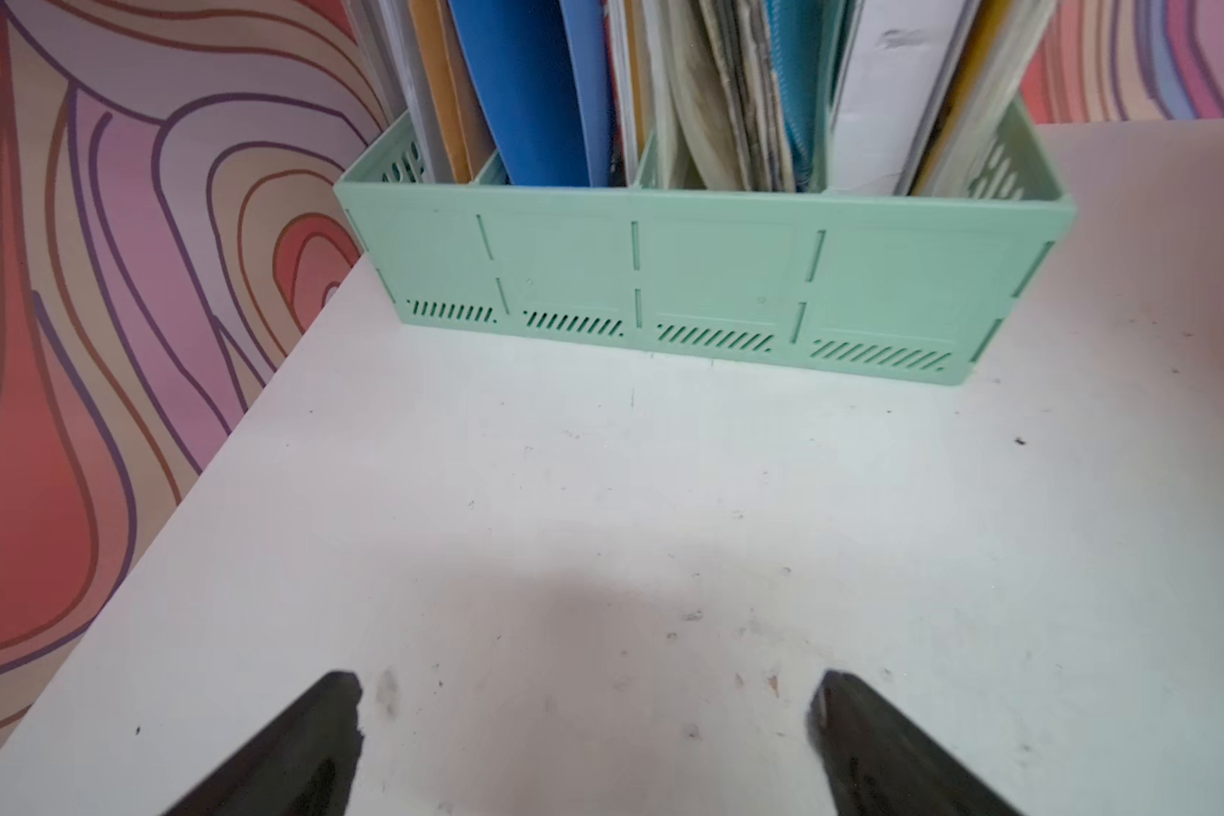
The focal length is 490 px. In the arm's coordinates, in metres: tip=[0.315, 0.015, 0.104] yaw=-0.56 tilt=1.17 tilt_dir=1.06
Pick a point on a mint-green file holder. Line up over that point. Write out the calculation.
Mint-green file holder: at (702, 262)
Spot straight below the gripper: (618, 770)
Offset right in the image ≈ 0.051 m
Offset up in the image ≈ 0.176 m
Image right, in the arm's axes = (cos(yaw), sin(yaw)) = (cos(-0.56), sin(-0.56)) = (0.847, -0.531)
Image up, in the arm's axes = (-sin(yaw), cos(yaw)) = (0.531, 0.847)
Move = offset right * image right + offset up * image up = 0.051 * (0.847, -0.531) + 0.176 * (0.531, 0.847) = (0.137, 0.122) m
Target = tip + move = (0.315, 0.015) + (0.137, 0.122) = (0.452, 0.137) m
Length of the move = sqrt(0.137^2 + 0.122^2) = 0.183 m
Lined up to begin with (within 0.02 m)? 0.183 >= 0.02, so no
